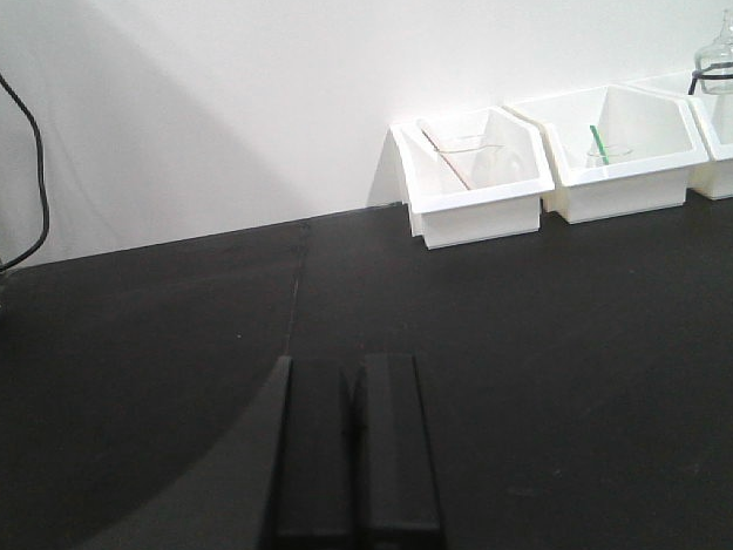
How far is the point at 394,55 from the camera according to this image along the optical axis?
30.72 inches

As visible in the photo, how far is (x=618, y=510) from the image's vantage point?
1.008 feet

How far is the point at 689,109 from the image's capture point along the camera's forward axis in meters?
0.630

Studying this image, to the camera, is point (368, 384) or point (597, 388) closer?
point (368, 384)

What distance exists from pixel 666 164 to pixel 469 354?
33.2cm

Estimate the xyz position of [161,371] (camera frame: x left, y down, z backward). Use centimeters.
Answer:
(18.3, 8.6, -51.9)

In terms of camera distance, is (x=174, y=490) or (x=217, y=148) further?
(x=217, y=148)

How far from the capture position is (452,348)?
472 millimetres

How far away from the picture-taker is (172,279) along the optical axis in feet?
2.380

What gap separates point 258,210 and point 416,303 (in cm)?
39.1

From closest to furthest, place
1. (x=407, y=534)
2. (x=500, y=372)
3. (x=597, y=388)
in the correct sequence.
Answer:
1. (x=407, y=534)
2. (x=597, y=388)
3. (x=500, y=372)

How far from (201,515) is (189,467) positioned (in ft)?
1.161

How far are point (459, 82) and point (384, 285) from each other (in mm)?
358

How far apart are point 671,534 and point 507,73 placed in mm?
650

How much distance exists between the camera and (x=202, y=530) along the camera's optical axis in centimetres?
6.7

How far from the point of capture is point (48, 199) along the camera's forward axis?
0.837 metres

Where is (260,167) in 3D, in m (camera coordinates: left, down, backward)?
(0.154, -0.157, -0.834)

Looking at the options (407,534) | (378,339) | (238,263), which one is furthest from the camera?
(238,263)

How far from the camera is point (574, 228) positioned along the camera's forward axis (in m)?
0.650

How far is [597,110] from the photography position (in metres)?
0.807

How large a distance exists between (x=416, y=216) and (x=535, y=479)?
0.356 meters

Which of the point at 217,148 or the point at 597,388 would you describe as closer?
the point at 597,388

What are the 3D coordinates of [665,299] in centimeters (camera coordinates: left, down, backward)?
(-24.5, 2.0, -48.6)
